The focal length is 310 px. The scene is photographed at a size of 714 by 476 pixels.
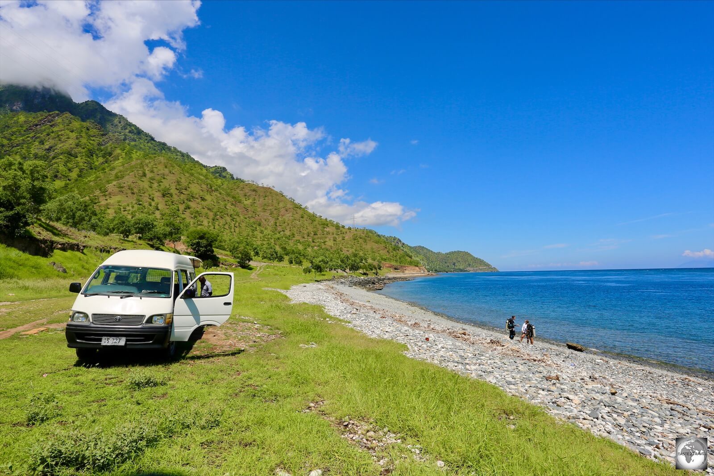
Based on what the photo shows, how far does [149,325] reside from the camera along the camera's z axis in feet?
30.2

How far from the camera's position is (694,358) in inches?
869

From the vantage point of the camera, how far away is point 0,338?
11.7 meters

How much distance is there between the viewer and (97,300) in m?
9.16

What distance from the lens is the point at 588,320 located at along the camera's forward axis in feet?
125

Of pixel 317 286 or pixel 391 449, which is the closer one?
pixel 391 449

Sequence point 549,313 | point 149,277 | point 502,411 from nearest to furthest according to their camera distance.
point 502,411 → point 149,277 → point 549,313

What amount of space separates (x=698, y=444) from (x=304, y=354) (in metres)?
11.3

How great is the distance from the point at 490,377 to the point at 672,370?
17.1m

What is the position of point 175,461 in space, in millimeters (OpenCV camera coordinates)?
(-2940, 3622, 4996)

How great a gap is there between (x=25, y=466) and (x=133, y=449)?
1.31m

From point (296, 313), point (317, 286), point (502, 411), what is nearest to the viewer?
point (502, 411)

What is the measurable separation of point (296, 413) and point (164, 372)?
487 centimetres

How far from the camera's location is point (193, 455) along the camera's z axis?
203 inches

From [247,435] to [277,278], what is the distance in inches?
2628

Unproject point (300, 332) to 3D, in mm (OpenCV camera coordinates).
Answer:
(-2965, 5009, 16359)

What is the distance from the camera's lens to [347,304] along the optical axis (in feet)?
125

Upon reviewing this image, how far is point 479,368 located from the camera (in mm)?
13219

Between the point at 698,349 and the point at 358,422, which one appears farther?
the point at 698,349

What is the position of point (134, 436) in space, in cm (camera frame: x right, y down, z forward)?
(-376, 335, 522)

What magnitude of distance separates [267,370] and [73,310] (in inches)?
229

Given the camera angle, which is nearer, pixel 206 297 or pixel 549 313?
pixel 206 297

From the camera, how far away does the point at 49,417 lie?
6.00m
